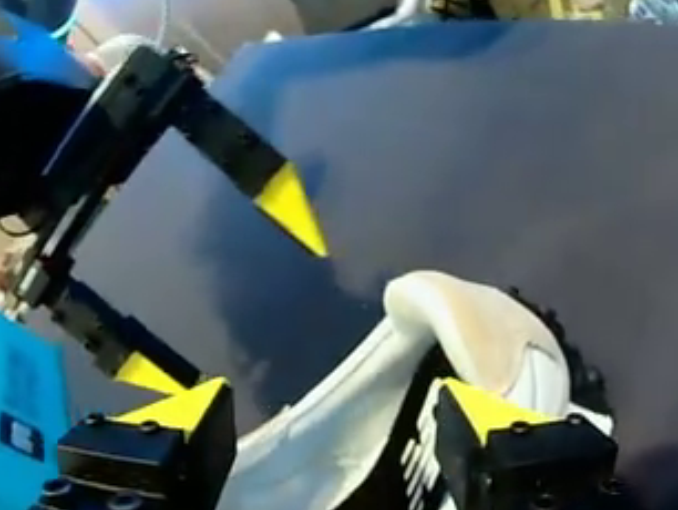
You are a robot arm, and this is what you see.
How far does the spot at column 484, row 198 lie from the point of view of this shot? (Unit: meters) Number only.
0.309
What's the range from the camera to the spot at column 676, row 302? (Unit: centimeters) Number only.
19.0
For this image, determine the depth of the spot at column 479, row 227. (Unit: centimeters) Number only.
29.8
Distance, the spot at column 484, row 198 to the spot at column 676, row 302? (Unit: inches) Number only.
6.0
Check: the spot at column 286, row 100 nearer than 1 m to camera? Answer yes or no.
yes
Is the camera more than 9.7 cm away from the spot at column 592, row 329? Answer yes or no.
yes
